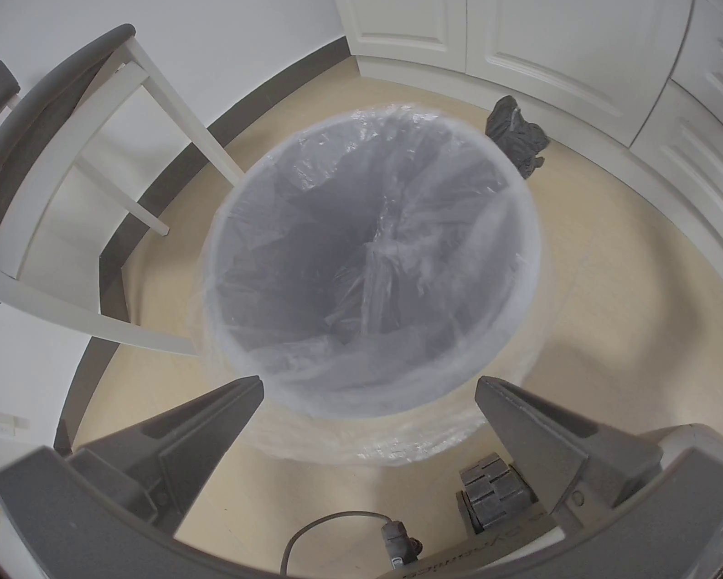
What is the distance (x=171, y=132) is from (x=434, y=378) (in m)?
0.886

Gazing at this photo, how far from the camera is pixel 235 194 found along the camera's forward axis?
0.173m

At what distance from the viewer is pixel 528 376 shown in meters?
0.285

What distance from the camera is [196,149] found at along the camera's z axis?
0.589m

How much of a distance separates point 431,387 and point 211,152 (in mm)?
480

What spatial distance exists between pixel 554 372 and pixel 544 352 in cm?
3.3

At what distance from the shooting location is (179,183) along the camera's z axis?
0.616 m

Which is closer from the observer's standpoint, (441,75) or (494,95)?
(494,95)

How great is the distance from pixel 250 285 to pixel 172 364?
45.9cm

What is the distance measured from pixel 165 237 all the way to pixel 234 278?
668mm

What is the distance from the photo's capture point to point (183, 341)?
0.281 m

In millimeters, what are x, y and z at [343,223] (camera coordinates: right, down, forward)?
(-19, -69, 243)

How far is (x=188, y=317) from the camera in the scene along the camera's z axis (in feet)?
1.502

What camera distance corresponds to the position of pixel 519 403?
2.59 inches

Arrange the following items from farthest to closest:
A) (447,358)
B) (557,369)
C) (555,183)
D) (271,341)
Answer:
(555,183) → (557,369) → (271,341) → (447,358)

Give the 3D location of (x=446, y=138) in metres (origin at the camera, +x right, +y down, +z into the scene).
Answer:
(0.068, -0.119, 0.157)

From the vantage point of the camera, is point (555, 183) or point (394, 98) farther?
point (394, 98)

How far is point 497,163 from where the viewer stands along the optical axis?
0.449 feet

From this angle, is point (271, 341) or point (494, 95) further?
point (494, 95)

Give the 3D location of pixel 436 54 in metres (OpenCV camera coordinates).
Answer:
(0.180, -0.559, 0.386)

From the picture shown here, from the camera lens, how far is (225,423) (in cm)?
6.8

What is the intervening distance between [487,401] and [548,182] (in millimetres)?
494

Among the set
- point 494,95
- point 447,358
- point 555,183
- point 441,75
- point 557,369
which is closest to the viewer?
point 447,358
